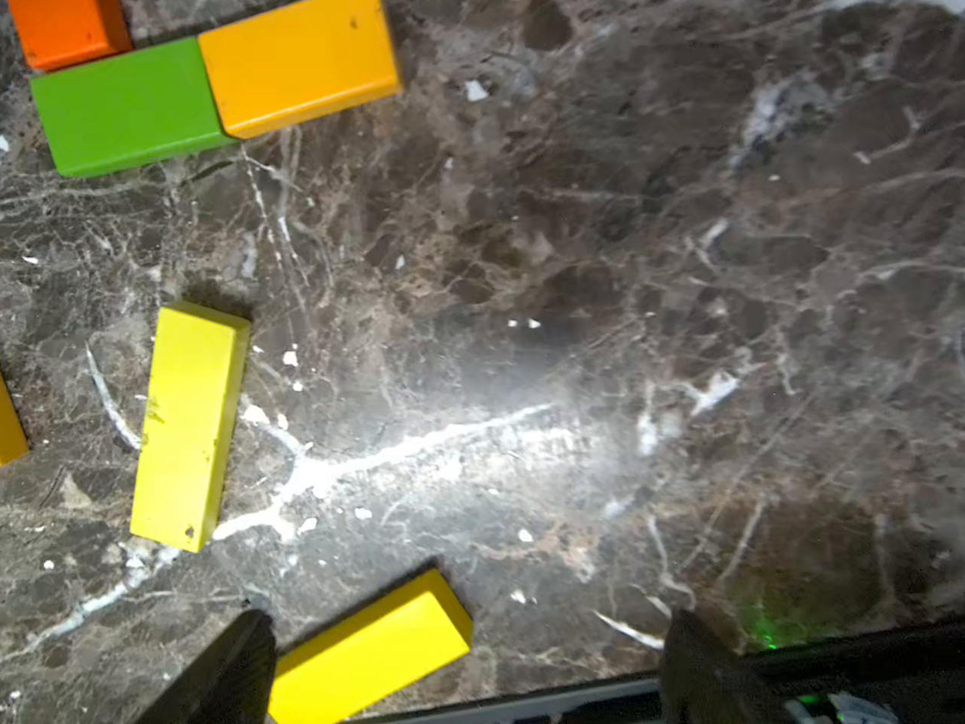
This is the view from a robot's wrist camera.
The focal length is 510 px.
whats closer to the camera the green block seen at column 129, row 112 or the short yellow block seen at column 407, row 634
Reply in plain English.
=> Measured from the camera, the closer of the green block seen at column 129, row 112 and the short yellow block seen at column 407, row 634 is the green block.
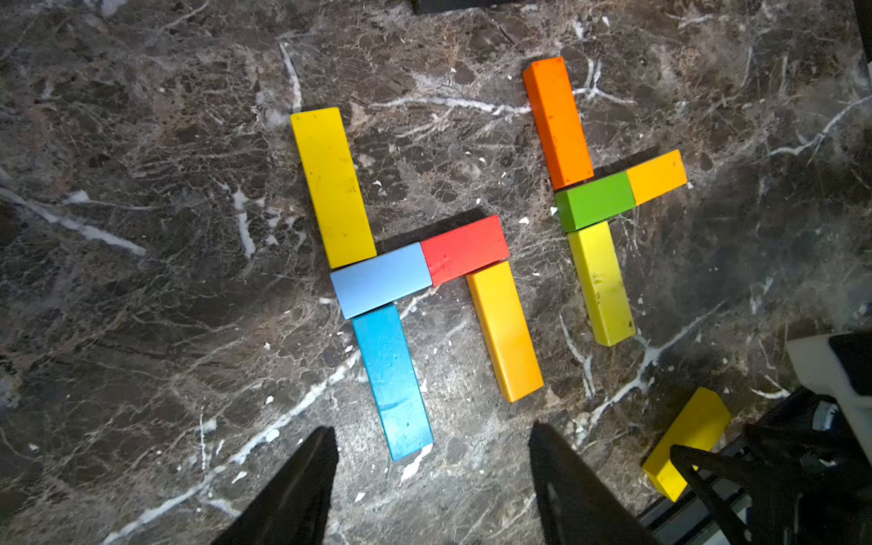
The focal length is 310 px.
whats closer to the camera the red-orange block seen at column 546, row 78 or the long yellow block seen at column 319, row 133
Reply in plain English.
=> Measured from the camera, the closer of the red-orange block seen at column 546, row 78 and the long yellow block seen at column 319, row 133 is the long yellow block.
